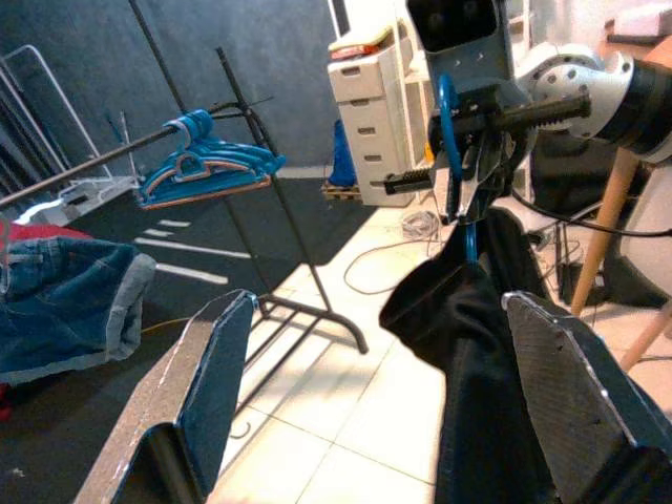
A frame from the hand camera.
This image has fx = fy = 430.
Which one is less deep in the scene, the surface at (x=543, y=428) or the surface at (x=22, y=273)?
Between the surface at (x=543, y=428) and the surface at (x=22, y=273), the one closer to the camera is the surface at (x=543, y=428).
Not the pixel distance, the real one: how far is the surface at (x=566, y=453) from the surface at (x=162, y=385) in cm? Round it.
The surface at (x=566, y=453) and the surface at (x=162, y=385) are 7 cm apart.
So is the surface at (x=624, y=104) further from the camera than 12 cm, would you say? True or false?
true
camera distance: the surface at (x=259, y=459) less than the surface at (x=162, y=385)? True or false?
false
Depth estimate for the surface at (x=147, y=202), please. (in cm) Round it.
The surface at (x=147, y=202) is at a depth of 106 cm.
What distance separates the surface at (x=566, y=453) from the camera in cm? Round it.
The surface at (x=566, y=453) appears at a camera distance of 8 cm.
